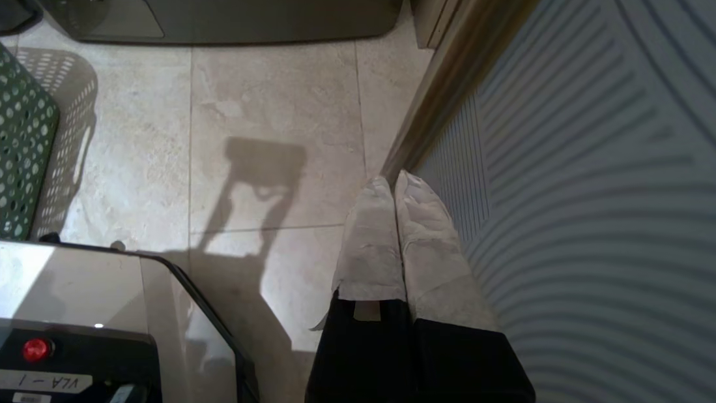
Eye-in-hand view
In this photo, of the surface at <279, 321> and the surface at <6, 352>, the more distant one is the surface at <279, 321>.
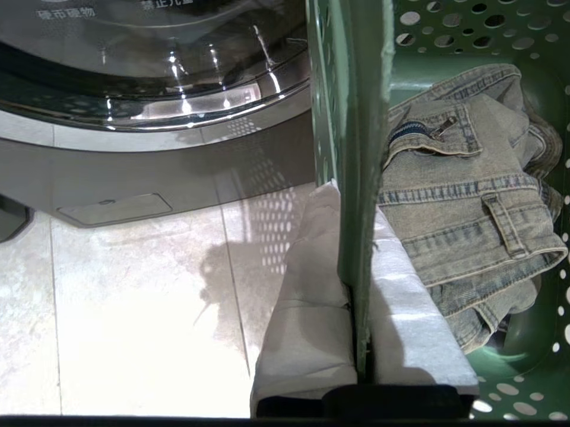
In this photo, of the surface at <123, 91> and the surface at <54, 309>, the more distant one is the surface at <54, 309>.
